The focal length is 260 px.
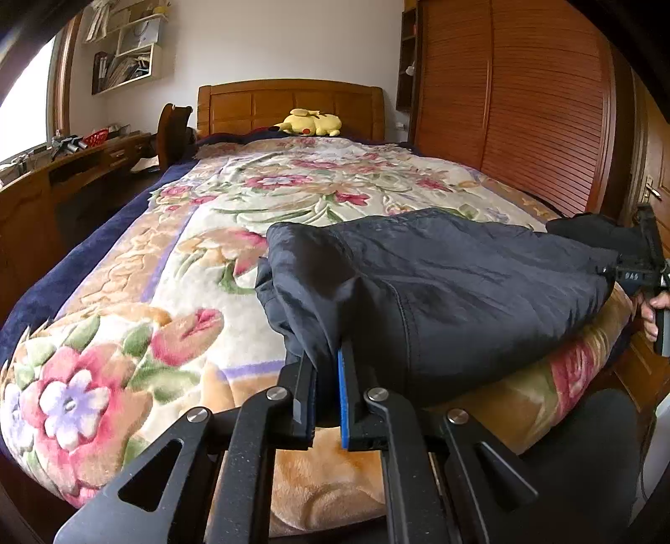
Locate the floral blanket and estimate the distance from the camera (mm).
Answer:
(126,335), 206 mm

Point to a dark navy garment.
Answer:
[440,285]

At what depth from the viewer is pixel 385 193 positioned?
64.0 cm

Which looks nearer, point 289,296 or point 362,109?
point 289,296

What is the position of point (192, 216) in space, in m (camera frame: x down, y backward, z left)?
(-0.138, -0.481, 0.284)

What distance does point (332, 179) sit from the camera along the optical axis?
72.6 centimetres

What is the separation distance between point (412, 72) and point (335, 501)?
214.0 centimetres

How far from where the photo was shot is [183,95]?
4.267ft

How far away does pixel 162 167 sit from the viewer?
3.120 feet

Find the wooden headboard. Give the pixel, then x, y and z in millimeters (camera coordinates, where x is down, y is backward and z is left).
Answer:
(289, 105), at (-1257, -1520, 271)

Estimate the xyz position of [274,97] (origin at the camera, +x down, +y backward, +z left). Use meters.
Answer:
(-1.302, -1.462, 0.375)

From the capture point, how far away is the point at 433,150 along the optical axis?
55.21 inches

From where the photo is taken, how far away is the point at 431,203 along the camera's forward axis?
62.1cm

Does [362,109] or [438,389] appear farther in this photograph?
[362,109]

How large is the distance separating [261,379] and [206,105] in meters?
1.933

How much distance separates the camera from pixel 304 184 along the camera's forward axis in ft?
2.179

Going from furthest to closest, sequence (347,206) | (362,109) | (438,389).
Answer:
(362,109), (347,206), (438,389)

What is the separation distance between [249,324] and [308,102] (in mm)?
1872

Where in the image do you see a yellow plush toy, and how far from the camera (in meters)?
[310,122], 1.448 meters

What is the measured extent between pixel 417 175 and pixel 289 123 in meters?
1.008

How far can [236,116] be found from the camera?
1457 mm

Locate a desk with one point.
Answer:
(63,168)
